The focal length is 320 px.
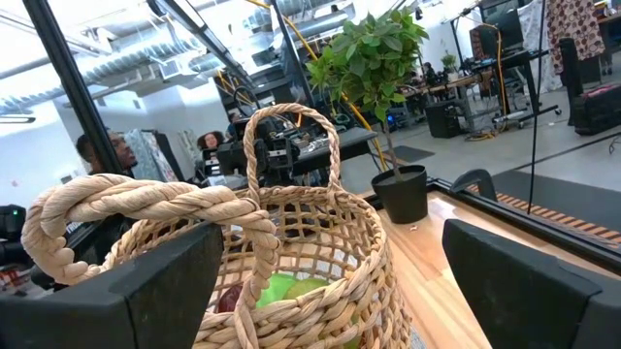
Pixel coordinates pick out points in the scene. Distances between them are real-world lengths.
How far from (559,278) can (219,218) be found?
98 millimetres

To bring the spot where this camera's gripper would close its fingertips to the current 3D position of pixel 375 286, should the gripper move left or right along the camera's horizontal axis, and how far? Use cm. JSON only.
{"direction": "right", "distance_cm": 3.3}

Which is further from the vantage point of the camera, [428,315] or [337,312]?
[428,315]

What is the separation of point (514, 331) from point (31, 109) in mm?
5988

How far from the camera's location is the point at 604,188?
2.269 meters

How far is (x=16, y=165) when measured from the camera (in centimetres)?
429.1

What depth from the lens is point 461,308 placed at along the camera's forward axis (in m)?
0.374

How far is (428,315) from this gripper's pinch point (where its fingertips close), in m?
0.338

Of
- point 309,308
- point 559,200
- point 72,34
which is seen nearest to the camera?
point 309,308

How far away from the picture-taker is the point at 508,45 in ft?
14.917

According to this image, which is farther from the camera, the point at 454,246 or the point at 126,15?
the point at 126,15

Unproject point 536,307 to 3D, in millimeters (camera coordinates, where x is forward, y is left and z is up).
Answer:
(70, -51, -29)

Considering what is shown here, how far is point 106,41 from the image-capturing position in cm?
445.2

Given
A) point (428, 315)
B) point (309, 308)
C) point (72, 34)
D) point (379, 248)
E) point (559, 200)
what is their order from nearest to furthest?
point (309, 308), point (379, 248), point (428, 315), point (559, 200), point (72, 34)

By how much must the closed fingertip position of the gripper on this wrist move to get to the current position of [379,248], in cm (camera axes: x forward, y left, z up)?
(11.2, -4.0, -3.2)

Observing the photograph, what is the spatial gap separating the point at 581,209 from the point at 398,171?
2136 mm

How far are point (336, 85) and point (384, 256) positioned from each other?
1.796 feet

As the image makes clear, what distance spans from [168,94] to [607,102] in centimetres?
596.9

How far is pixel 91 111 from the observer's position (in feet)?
2.307

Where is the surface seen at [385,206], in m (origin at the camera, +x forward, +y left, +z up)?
(0.700, -0.171, -0.065)

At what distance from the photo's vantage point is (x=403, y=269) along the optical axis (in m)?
0.501

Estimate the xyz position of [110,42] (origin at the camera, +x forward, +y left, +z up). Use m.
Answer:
(4.569, 2.897, 1.970)

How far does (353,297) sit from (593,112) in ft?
15.435

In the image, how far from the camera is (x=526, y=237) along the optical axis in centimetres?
46.6

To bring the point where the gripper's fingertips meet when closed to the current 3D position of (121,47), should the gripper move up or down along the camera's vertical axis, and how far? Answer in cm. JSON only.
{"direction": "up", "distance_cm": 192.2}

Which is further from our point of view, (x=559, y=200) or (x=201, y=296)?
(x=559, y=200)

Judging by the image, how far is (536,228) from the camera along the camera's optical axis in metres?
0.460
